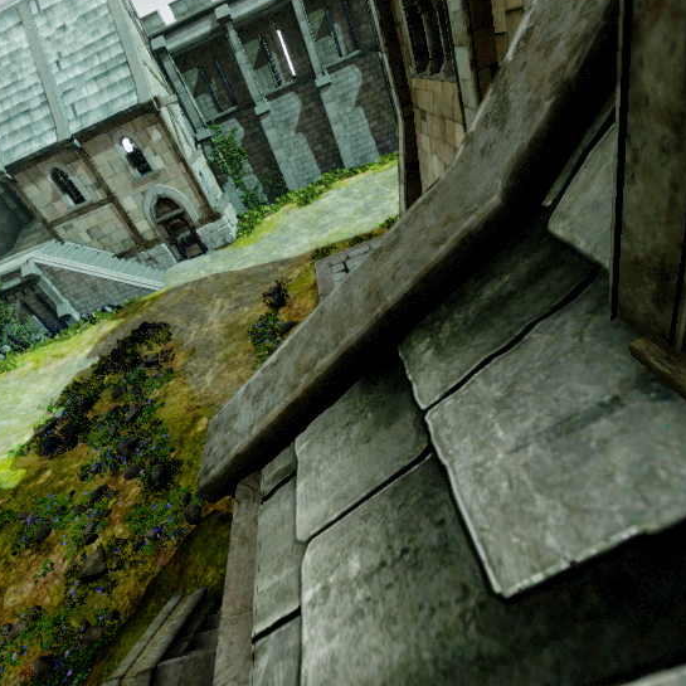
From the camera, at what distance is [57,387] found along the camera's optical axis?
636 inches

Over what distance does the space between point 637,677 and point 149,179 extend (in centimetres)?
2359

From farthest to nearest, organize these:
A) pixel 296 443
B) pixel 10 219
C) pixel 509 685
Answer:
pixel 10 219, pixel 296 443, pixel 509 685

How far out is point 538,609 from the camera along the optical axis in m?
0.97

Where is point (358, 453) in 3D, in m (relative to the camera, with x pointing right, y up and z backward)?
(0.06, -0.47, -1.73)

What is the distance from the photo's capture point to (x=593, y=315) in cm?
123

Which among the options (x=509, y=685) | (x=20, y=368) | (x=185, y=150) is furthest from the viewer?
(x=185, y=150)

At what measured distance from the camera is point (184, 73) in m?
21.4

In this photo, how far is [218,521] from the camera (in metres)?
8.25

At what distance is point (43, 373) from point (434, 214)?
20439 mm

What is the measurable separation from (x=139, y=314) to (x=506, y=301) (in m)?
20.4

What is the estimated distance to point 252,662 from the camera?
1592 millimetres

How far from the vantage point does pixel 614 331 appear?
115 centimetres

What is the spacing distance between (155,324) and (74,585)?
11104 mm

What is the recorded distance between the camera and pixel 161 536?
8511 millimetres

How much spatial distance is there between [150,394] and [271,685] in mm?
12954

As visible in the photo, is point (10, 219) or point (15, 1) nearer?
point (15, 1)

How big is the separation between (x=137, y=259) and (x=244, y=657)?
946 inches

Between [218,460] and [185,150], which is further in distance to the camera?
[185,150]

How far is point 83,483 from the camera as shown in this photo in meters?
10.7

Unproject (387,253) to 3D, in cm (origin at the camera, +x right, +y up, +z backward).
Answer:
(22, 45, -200)

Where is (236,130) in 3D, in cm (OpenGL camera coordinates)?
(-625, 1239, -2291)

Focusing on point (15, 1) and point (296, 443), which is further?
point (15, 1)
